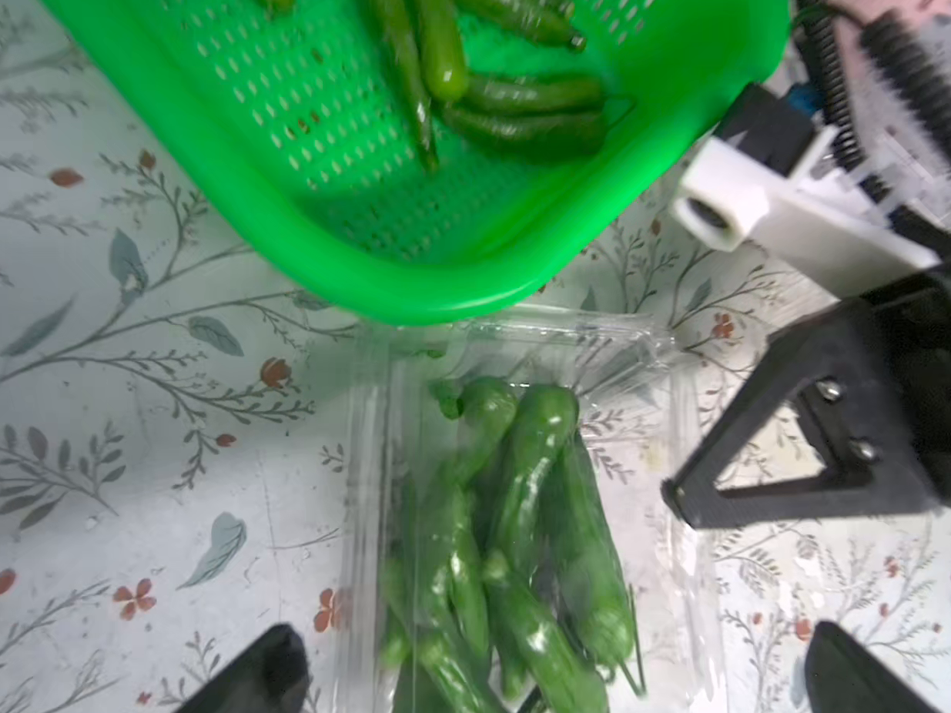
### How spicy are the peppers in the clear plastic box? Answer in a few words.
Can't tell from the photo.

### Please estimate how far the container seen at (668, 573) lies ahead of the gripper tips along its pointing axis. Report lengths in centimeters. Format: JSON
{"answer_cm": 12.8}

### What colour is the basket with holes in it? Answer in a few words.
Bright green.

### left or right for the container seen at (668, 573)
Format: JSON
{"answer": "right"}

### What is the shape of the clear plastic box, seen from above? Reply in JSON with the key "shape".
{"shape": "rectangular"}

